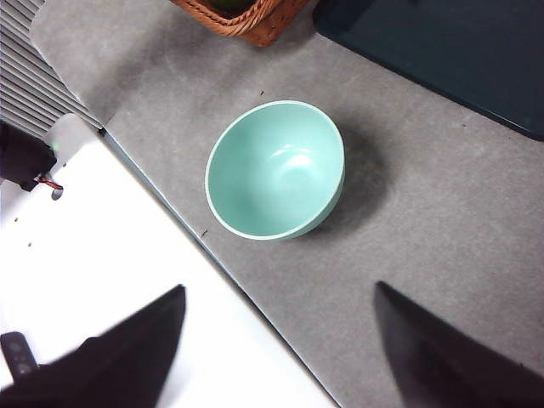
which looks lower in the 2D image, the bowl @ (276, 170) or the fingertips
the fingertips
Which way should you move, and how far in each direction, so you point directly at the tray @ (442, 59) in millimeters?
right 141; up 67
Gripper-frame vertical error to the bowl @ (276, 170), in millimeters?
down 30
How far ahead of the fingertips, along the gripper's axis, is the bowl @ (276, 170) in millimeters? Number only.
245
